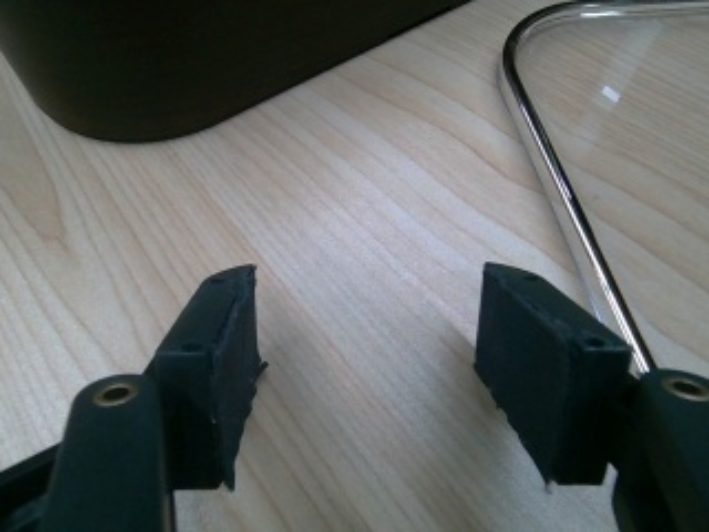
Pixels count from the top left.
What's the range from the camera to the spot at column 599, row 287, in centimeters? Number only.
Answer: 12.0
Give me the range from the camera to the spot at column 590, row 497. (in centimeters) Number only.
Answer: 9.2
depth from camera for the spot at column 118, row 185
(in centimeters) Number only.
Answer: 13.1
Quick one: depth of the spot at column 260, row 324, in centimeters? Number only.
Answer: 11.1
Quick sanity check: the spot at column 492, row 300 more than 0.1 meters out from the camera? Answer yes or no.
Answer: No.
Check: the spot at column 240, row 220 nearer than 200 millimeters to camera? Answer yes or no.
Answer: Yes.
